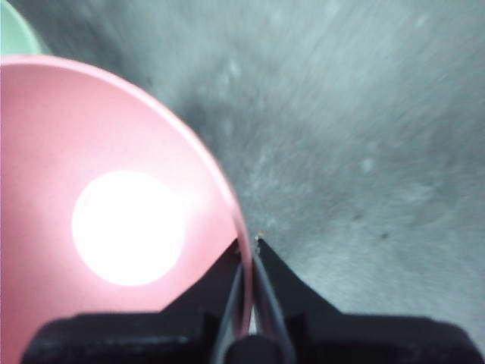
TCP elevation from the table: 12.3 centimeters
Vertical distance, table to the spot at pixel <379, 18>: 0.0 centimeters
